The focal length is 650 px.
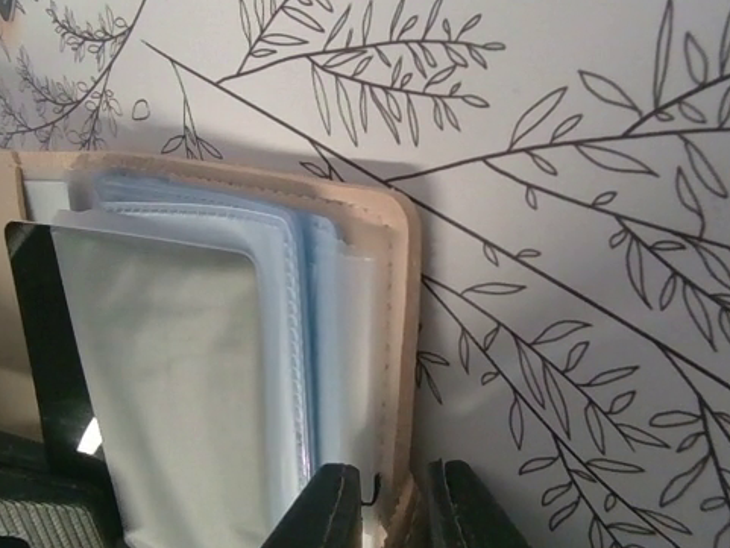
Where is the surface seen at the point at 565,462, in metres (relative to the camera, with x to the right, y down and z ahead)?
(0.025, 0.024, 0.082)

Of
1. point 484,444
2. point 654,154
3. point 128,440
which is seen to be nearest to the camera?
point 654,154

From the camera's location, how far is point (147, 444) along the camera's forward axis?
13.1cm

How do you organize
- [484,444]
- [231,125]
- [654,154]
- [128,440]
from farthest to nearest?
[128,440] → [231,125] → [484,444] → [654,154]

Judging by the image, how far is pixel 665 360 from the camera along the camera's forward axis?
6.9 cm

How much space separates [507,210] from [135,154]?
87mm

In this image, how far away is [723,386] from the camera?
2.59 inches

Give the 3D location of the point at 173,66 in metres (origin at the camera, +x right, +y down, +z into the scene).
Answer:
(-0.035, -0.038, 0.119)

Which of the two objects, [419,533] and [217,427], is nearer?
[419,533]

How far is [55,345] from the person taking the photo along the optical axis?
13.3 cm

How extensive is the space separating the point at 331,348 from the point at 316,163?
2.8 centimetres

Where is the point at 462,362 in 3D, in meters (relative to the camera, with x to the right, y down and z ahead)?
(0.013, 0.012, 0.089)

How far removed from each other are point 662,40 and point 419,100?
31mm

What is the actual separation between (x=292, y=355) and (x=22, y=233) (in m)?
0.064

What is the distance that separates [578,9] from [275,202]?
0.052 m

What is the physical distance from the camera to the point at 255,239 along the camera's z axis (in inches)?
3.93

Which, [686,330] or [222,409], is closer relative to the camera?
[686,330]

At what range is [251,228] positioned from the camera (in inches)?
3.94

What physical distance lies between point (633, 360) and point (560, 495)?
0.074ft

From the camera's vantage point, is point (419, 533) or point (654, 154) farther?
point (419, 533)

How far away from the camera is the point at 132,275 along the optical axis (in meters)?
0.118

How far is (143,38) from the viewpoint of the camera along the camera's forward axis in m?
0.124

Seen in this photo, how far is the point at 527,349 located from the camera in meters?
0.081
